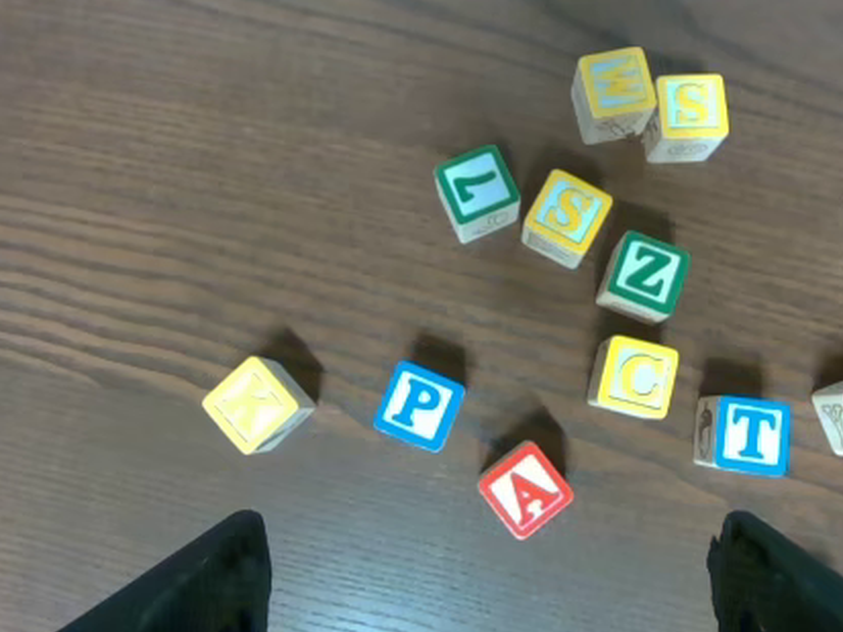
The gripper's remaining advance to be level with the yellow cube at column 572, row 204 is 8 in.
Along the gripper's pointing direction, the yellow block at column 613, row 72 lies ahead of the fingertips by 10 in.
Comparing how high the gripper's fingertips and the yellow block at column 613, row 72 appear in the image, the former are lower.
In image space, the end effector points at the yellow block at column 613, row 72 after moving up.
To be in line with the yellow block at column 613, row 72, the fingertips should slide 2 in right.
